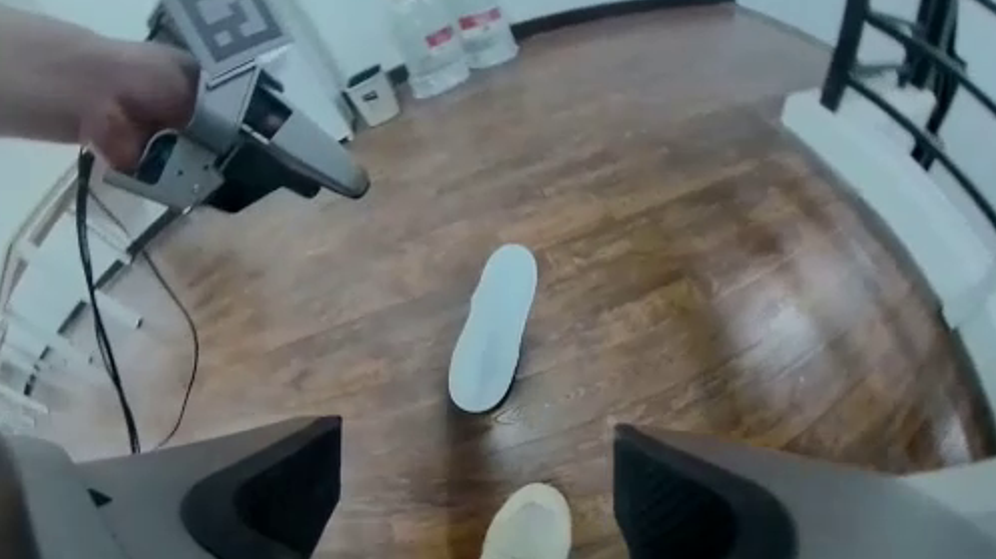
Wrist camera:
[request] From this photo, how wide is the white slipper @ (485, 355) (centimetres)? Number only.
[reply] 10.5
